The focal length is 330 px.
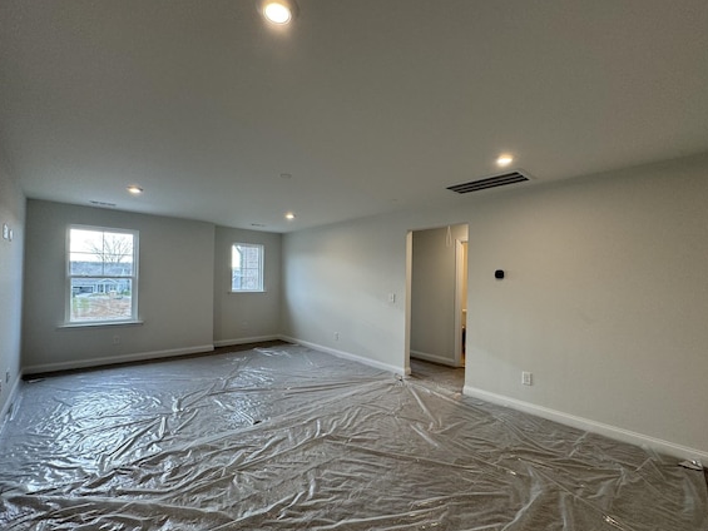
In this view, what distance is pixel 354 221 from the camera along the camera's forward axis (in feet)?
18.8

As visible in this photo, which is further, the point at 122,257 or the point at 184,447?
the point at 122,257

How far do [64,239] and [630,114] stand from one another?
21.6 feet

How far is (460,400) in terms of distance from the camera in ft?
12.4

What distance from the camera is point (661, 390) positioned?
108 inches

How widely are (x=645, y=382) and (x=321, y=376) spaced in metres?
3.55

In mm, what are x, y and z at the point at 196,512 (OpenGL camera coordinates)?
(-934, -1460, -1861)

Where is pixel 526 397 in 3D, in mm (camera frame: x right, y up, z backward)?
(1874, -1441, -3516)

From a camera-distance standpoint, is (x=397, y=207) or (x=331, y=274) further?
(x=331, y=274)

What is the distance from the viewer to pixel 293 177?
136 inches

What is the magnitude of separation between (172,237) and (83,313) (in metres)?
1.77

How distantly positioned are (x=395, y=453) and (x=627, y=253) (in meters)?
2.70

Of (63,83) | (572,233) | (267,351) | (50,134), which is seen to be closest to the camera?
(63,83)

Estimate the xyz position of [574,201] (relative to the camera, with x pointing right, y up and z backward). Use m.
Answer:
(2.18, 0.64, -3.30)

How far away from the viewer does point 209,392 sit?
12.6 feet

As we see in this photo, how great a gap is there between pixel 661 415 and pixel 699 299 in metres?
1.01

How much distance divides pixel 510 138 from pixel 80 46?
259cm

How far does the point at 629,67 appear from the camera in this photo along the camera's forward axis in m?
1.66

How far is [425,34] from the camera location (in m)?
1.49

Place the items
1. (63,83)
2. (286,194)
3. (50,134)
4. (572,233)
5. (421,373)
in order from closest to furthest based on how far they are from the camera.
(63,83), (50,134), (572,233), (286,194), (421,373)

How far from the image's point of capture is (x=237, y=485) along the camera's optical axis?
2.14 m

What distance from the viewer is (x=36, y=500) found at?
1917mm

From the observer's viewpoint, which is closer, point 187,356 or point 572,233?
point 572,233
